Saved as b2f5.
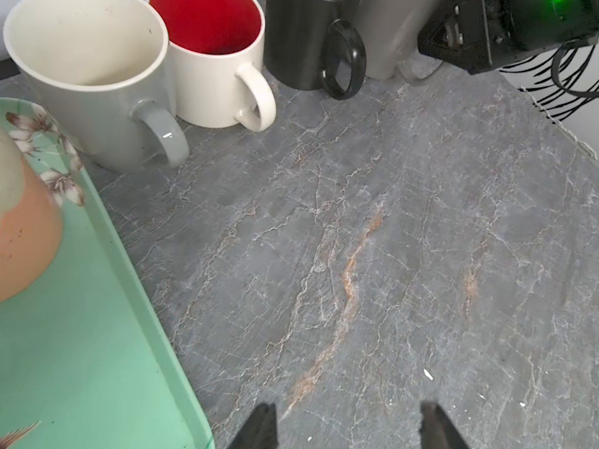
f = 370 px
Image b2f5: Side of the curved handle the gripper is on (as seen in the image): right
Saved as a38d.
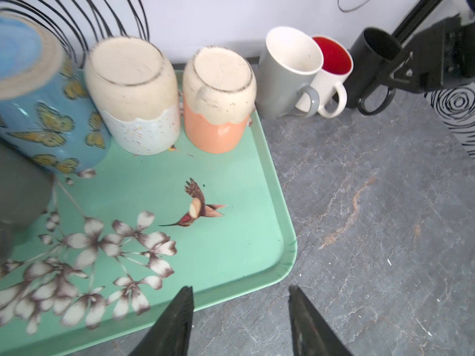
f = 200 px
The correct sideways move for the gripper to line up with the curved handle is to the right.
